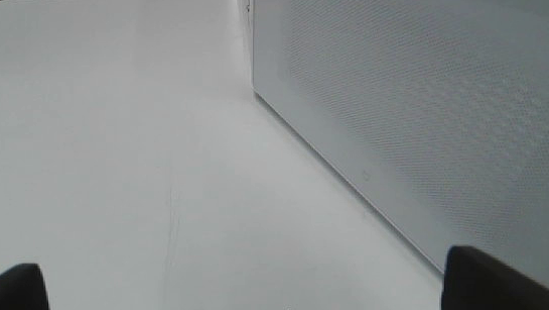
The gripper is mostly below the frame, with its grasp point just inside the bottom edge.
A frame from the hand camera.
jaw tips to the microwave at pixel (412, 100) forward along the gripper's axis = 24.0cm
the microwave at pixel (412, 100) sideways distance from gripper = Right by 11.8cm
